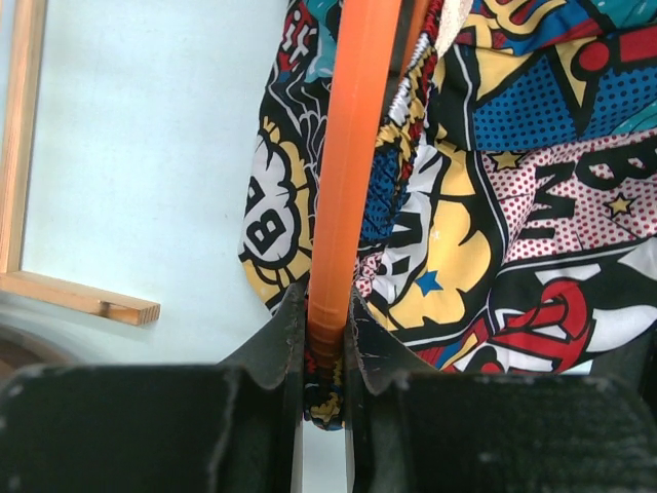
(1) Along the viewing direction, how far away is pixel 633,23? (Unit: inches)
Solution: 7.0 inches
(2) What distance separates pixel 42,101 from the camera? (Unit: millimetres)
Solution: 312 millimetres
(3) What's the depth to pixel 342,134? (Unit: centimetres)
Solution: 8.8 centimetres
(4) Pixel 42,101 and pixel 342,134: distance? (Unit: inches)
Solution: 13.1 inches
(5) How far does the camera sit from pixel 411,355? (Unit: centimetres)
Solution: 8.4 centimetres
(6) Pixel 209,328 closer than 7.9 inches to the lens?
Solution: No
